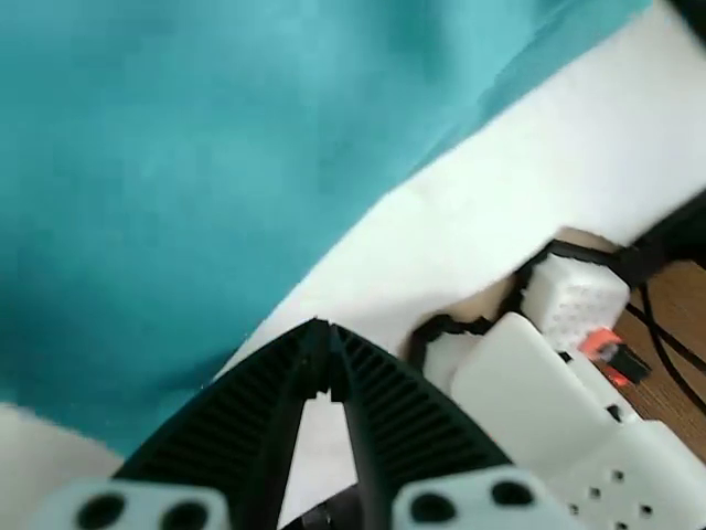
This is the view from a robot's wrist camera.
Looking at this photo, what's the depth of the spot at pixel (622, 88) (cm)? 16.4 cm.
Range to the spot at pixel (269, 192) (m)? 0.134 m.
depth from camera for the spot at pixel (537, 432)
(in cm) 16.5 cm.
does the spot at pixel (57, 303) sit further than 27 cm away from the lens Nope.
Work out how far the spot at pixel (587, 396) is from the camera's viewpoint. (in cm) 15.7 cm.
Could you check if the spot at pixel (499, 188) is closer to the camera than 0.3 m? Yep.
